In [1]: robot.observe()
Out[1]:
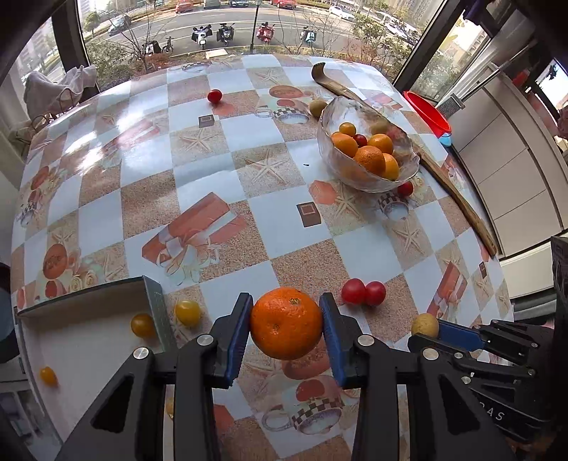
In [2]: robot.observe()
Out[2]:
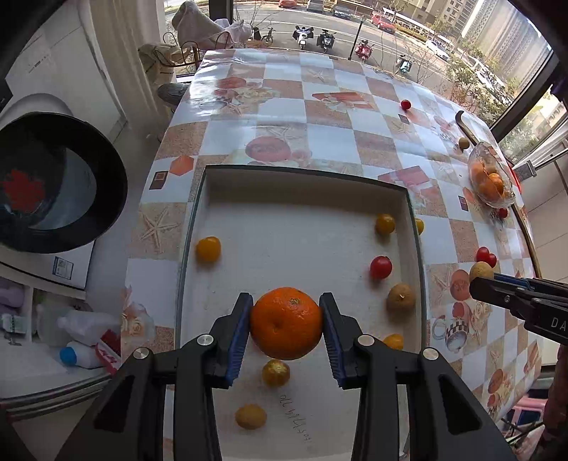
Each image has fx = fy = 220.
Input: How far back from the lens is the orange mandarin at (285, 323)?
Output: approximately 9 centimeters
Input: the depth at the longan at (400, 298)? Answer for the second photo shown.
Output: approximately 17 centimeters
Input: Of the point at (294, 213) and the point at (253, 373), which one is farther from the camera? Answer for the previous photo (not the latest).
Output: the point at (294, 213)
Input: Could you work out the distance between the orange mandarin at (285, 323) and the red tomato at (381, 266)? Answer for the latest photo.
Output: approximately 13 centimeters
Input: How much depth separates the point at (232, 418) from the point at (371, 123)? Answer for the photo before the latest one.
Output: approximately 11 centimeters
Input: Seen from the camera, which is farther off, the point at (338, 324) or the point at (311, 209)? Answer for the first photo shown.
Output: the point at (311, 209)
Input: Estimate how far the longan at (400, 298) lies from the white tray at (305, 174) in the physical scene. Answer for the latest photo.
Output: approximately 14 centimeters
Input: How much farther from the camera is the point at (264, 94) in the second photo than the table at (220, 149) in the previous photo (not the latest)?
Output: 6 centimeters
